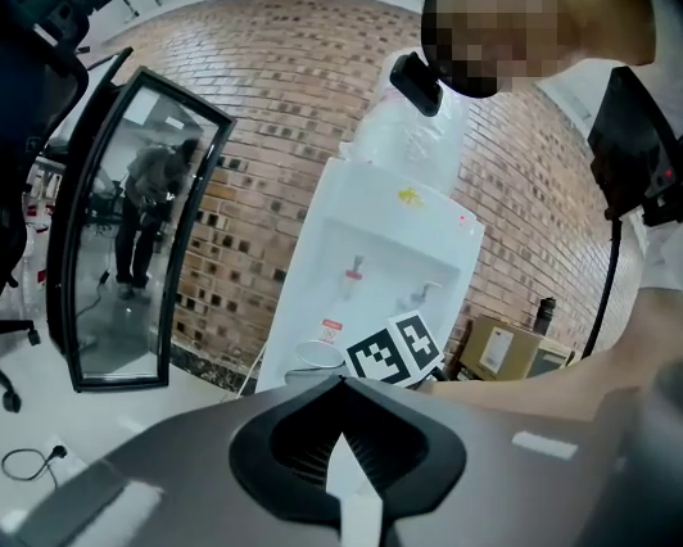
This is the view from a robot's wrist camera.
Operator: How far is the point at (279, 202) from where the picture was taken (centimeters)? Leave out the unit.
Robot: 66.3
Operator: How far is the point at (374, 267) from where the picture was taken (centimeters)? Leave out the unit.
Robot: 28.7
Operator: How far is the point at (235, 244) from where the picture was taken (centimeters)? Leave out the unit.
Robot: 66.2
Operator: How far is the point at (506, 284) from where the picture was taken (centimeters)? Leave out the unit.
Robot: 73.4
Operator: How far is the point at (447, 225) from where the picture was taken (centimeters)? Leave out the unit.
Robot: 28.5
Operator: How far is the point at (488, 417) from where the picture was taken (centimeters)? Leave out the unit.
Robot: 4.8
